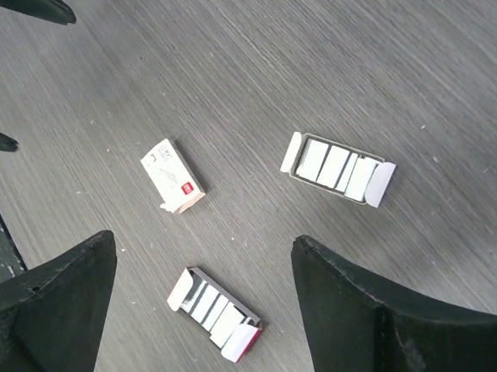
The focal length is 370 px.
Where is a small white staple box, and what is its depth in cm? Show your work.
Location: (165, 167)
Endpoints: (151, 149), (188, 208)
Size in pixels = sqrt((188 - 151)^2 + (208 - 149)^2) = 70 px
Actual size: about 5.7 cm
Depth = focal length * actual size / size in pixels = 370 * 5.7 / 70 = 30.1 cm
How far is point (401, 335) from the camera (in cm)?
6.6
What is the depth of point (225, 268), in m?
0.296
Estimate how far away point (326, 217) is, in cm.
25.8
